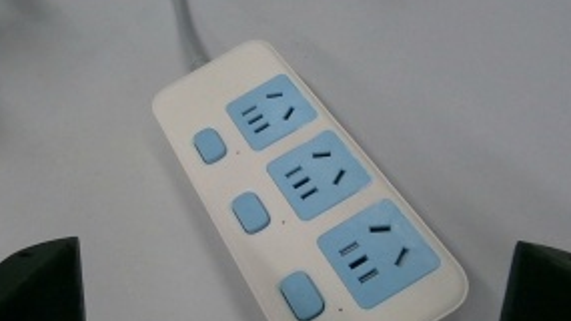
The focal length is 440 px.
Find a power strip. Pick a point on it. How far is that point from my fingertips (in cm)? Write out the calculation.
Where the fingertips would meet: pixel (280, 244), depth ≈ 11.2 cm
Power strip: pixel (357, 279), depth ≈ 16.1 cm
Ahead = object depth - fingertip depth = 16.1 - 11.2 = 4.9 cm
Right of the fingertips ≈ 3.3 cm
Down from the fingertips ≈ 1.6 cm
Straight-line distance = √(ahead² + right² + down²) = √(4.9² + 3.3² + 1.6²) = 6.1 cm
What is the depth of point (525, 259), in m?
0.085
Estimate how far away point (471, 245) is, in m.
0.186
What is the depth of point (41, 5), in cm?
34.3
